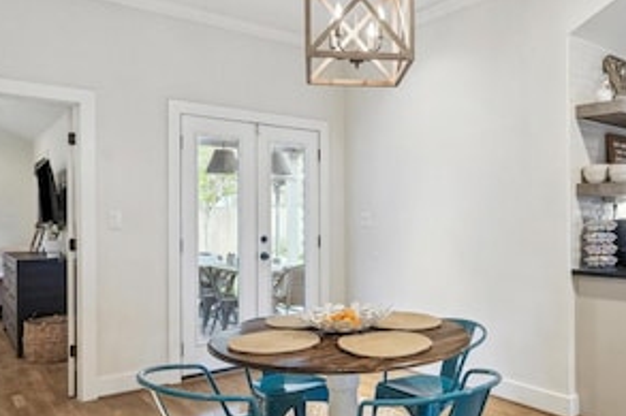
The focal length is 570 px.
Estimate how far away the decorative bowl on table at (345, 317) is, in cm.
245.3
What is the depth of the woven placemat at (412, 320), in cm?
253.7
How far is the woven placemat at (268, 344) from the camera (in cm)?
217.6
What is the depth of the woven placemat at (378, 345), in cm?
212.3
